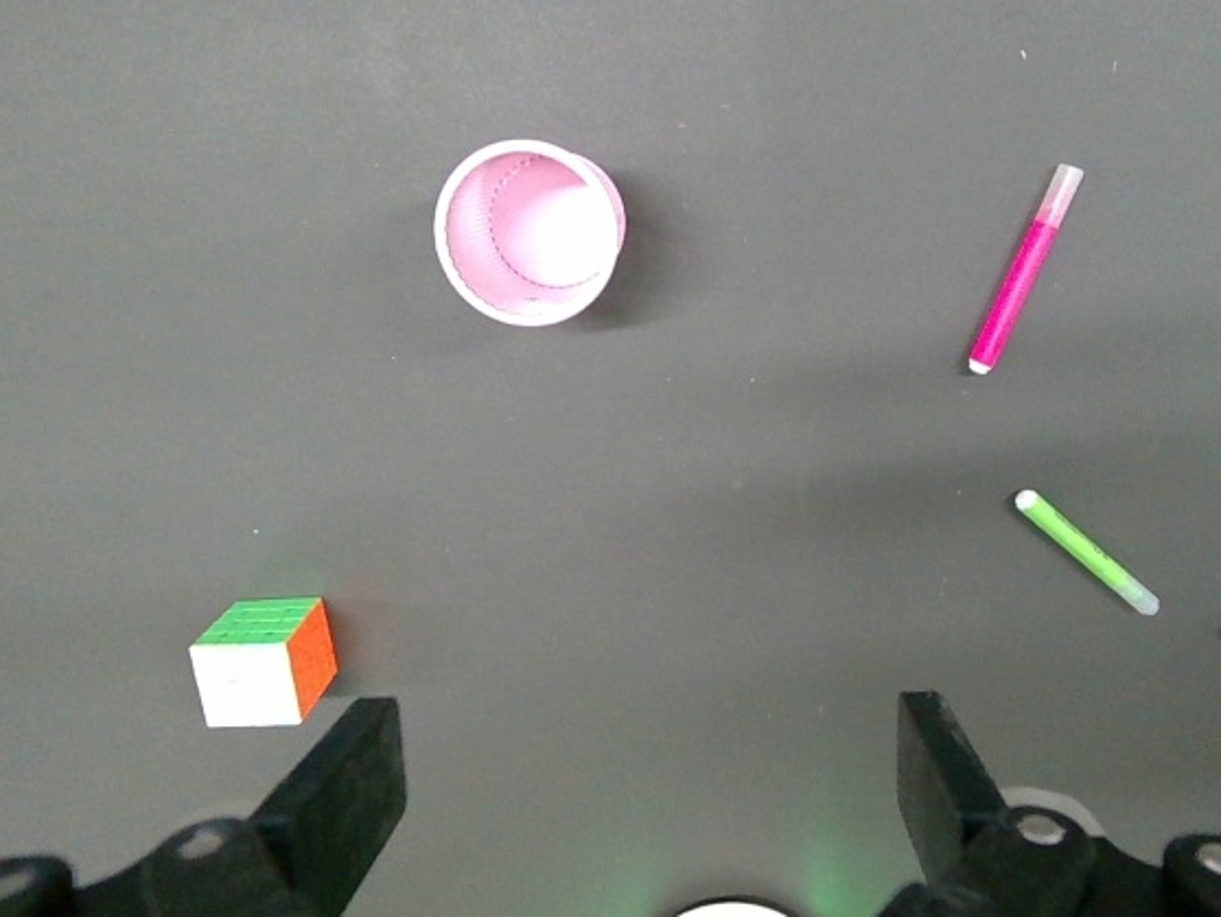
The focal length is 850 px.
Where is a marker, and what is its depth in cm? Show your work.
Position in the image: (1057, 200)
Endpoints: (976, 373), (1072, 167)
Apparent size = sqrt((1072 - 976)^2 + (373 - 167)^2) = 227 px
Actual size ≈ 13.4 cm
Depth = focal length * actual size / apparent size = 850 * 13.4 / 227 = 50.2 cm
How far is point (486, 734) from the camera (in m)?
0.61
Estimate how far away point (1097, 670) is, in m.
0.61
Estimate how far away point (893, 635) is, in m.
0.59
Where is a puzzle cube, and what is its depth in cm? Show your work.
Position in the image: (265, 659)
Endpoints: (259, 599), (267, 726)
Apparent size = sqrt((267 - 259)^2 + (726 - 599)^2) = 127 px
Actual size ≈ 8.4 cm
Depth = focal length * actual size / apparent size = 850 * 8.4 / 127 = 56.2 cm
